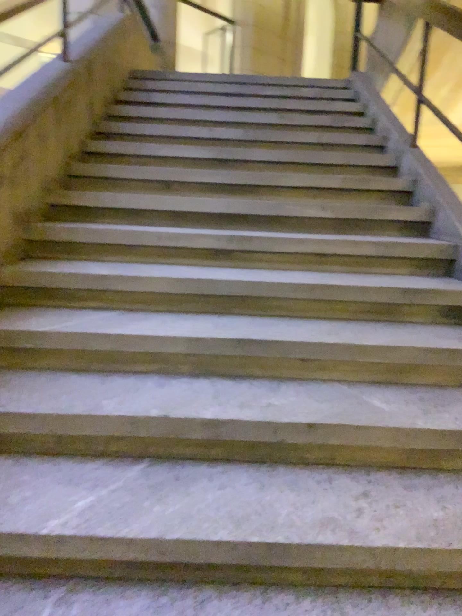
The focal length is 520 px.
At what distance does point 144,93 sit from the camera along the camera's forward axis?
14.0 ft

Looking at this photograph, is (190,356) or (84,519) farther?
(190,356)

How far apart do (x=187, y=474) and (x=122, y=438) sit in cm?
23

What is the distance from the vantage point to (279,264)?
2.34 m

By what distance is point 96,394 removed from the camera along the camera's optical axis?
1593mm

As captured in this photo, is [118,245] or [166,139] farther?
[166,139]

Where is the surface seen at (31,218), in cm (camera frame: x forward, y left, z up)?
(234, 90, 37)

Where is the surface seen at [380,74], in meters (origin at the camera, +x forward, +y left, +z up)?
(4.41, -1.28, 1.94)

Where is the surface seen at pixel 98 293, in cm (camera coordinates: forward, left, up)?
(213, 54, 3)

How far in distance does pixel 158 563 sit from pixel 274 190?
2.10 meters

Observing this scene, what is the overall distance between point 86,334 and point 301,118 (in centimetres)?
271

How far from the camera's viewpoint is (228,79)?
462 centimetres

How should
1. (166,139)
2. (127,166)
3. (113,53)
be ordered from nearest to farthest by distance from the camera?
(127,166) < (166,139) < (113,53)

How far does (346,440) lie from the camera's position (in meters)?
1.54

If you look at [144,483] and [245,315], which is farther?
[245,315]

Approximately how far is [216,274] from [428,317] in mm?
883

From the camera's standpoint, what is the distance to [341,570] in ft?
4.05

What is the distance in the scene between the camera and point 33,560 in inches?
49.2

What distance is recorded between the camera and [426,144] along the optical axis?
459 cm

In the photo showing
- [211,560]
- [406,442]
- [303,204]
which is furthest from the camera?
[303,204]

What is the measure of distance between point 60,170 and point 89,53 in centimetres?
98

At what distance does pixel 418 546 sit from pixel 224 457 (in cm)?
57

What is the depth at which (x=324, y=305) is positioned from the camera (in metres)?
2.11
